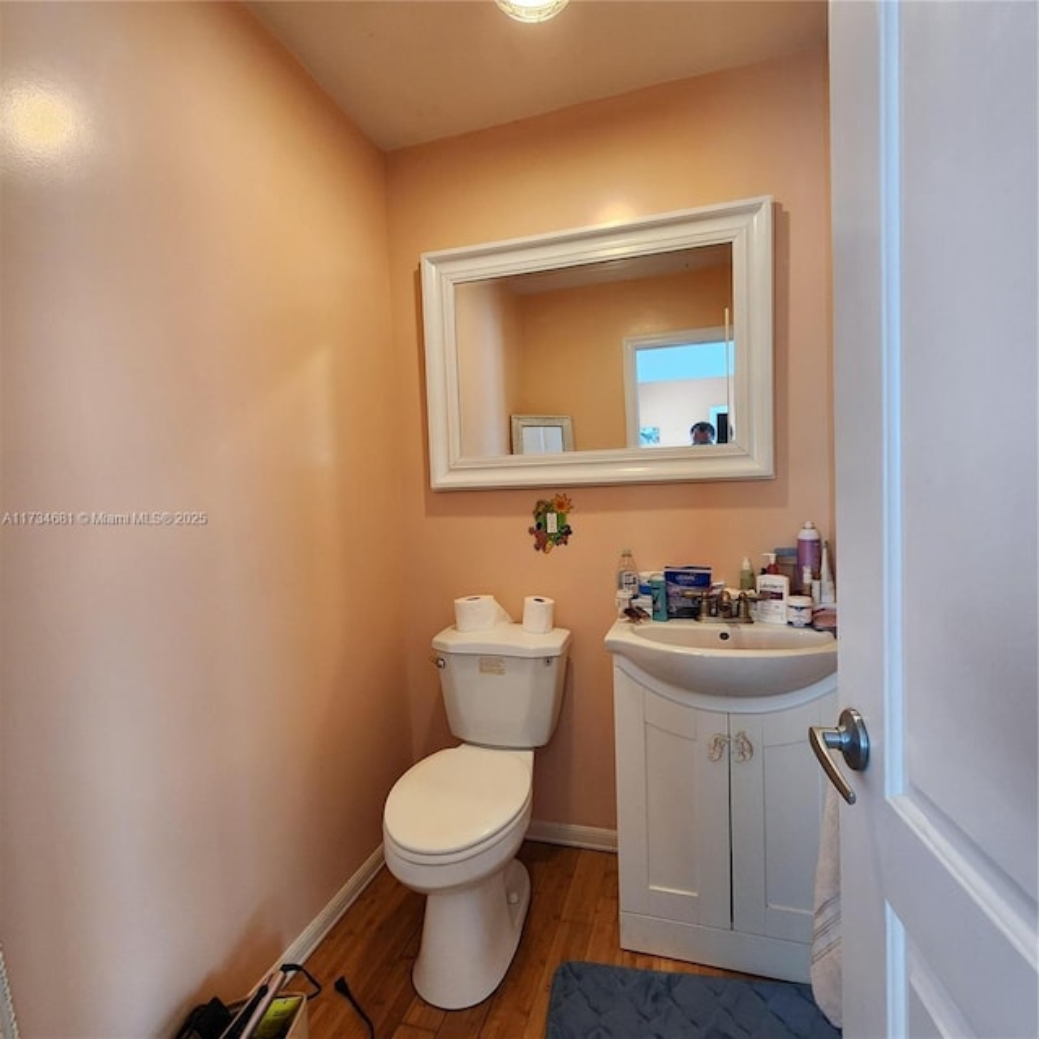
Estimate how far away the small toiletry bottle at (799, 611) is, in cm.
143.1
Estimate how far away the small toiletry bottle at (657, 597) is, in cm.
157.9
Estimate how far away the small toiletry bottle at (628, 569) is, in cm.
169.5
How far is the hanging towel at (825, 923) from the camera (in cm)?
80.4
